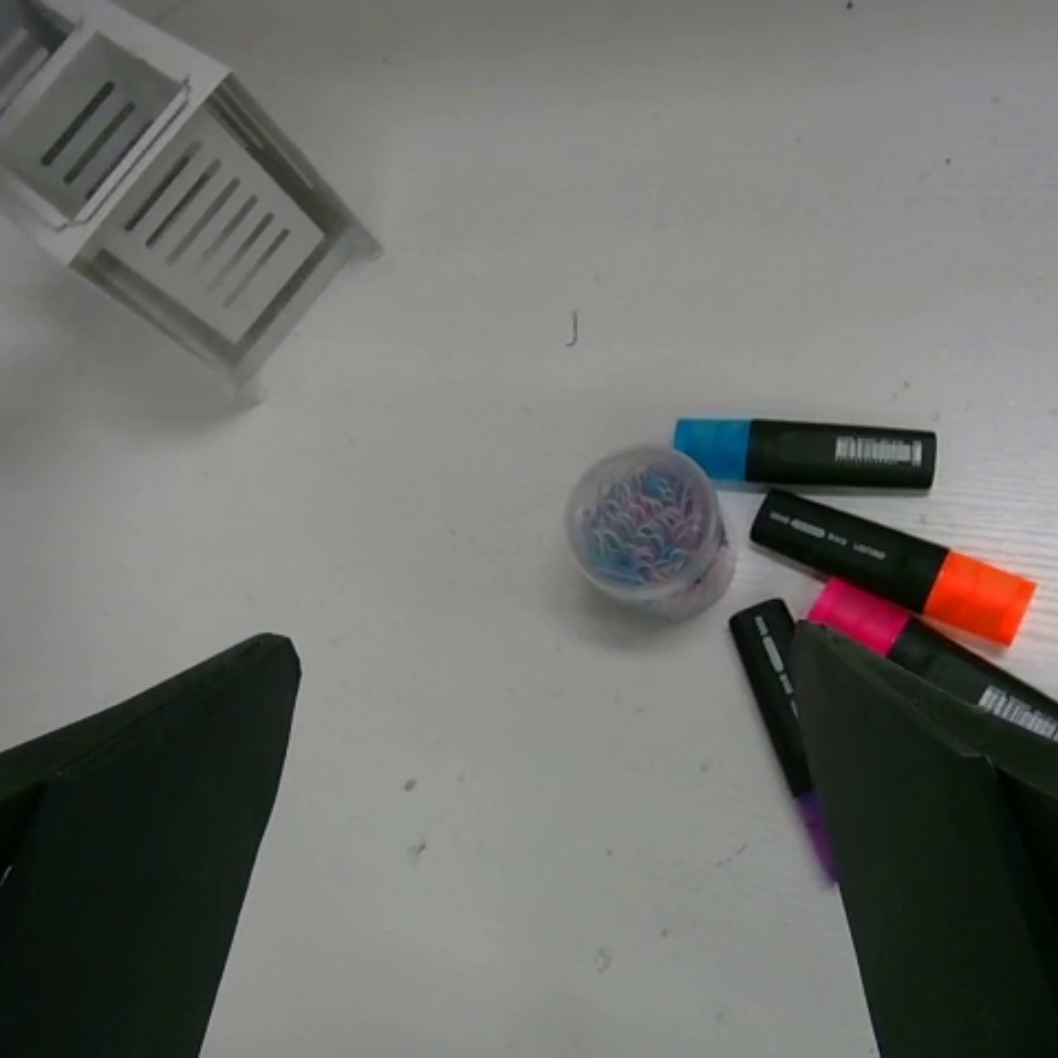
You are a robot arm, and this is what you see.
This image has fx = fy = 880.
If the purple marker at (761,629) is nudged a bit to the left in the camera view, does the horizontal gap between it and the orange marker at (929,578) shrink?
no
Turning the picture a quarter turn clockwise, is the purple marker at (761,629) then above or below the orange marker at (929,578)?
above
